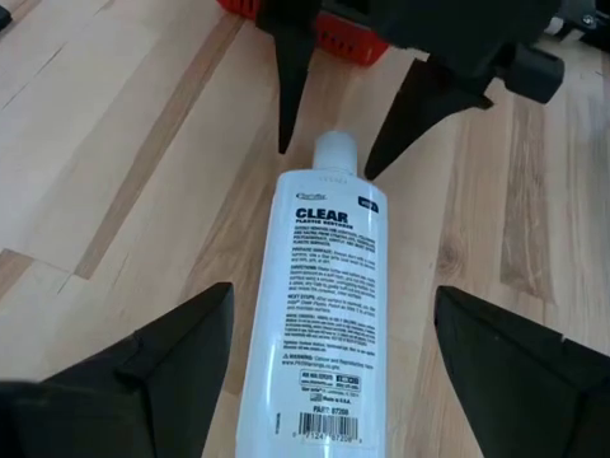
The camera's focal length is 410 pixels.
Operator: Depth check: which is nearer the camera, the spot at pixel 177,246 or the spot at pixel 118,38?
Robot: The spot at pixel 177,246 is closer to the camera.
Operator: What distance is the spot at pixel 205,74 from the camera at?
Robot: The spot at pixel 205,74 sits about 276 millimetres away.
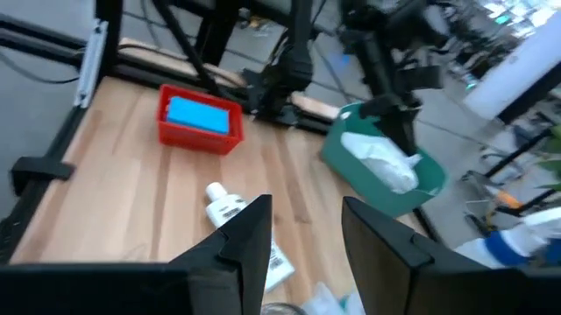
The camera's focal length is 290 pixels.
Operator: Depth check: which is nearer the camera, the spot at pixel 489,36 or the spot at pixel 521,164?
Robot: The spot at pixel 521,164 is closer to the camera.
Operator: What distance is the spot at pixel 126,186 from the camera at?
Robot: The spot at pixel 126,186 sits about 414 millimetres away.
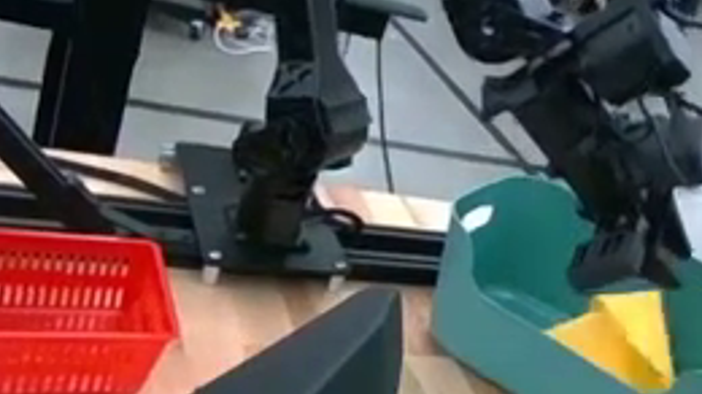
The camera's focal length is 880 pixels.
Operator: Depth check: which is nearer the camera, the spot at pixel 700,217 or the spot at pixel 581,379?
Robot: The spot at pixel 581,379 is closer to the camera.
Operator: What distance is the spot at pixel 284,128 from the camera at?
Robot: The spot at pixel 284,128 sits about 725 millimetres away.
